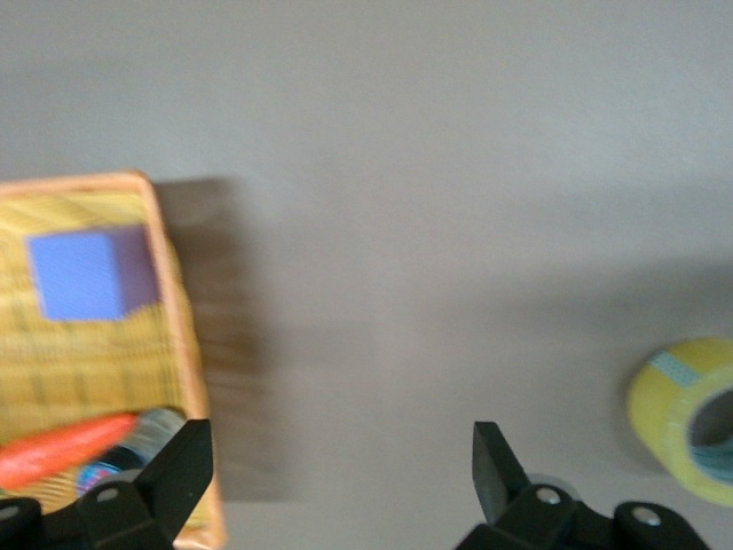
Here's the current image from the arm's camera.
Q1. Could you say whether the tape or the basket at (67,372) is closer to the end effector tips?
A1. tape

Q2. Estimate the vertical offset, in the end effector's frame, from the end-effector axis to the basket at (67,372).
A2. down 4.0 cm

